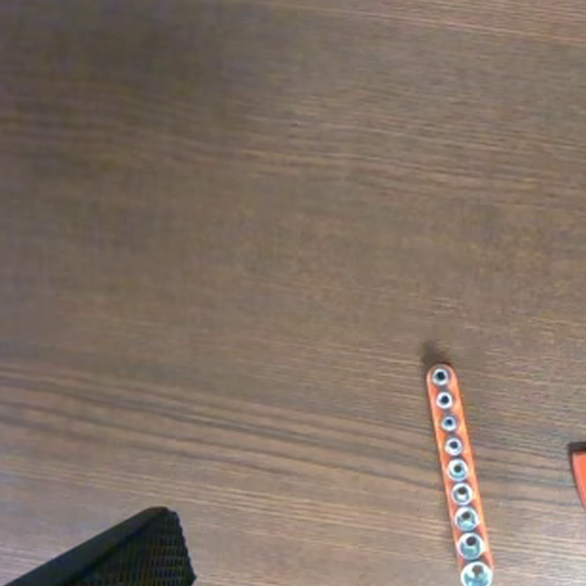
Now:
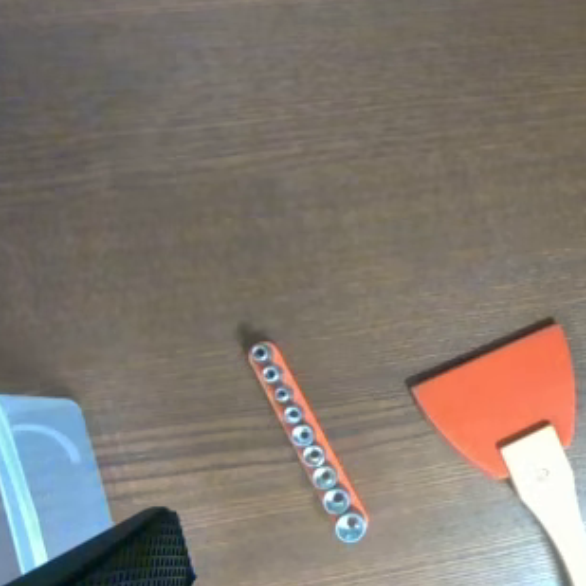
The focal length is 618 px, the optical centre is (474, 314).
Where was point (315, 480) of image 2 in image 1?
[456, 518]
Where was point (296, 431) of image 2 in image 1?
[452, 463]
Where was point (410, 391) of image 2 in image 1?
[570, 457]
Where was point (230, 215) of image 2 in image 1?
[447, 232]
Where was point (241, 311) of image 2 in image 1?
[431, 328]
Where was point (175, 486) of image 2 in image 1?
[323, 476]
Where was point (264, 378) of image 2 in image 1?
[437, 402]
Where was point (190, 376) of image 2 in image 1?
[367, 376]
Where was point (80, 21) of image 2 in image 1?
[366, 20]
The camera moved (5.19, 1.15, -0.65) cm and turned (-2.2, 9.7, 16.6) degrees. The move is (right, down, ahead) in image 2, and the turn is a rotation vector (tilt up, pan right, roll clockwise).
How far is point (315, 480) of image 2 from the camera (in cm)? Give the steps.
Match in image 1: (456, 518)
Lens distortion: small
Without the rotation = (456, 518) rotated by (2.2, -9.7, -16.6) degrees = (408, 506)
Disparity in x = 408 − 315 = 93 px
Pixels from centre = 408 − 474 = -66 px
Depth = (focal length × move right − pixels from centre × move ahead) ÷ disparity = (618 × 5.19 − (-66) × (-0.65)) ÷ 93 = (3207.42 − 42.9) ÷ 93 = 3164.52 ÷ 93 = 34.0 cm
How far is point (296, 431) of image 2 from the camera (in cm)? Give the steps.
Match in image 1: (452, 463)
Lens distortion: small
Without the rotation = (452, 463) rotated by (2.2, -9.7, -16.6) degrees = (389, 456)
Disparity in x = 389 − 296 = 93 px
Pixels from centre = 389 − 474 = -85 px
Depth = (focal length × move right − pixels from centre × move ahead) ÷ disparity = (618 × 5.19 − (-85) × (-0.65)) ÷ 93 = (3207.42 − 55.25) ÷ 93 = 3152.17 ÷ 93 = 33.9 cm
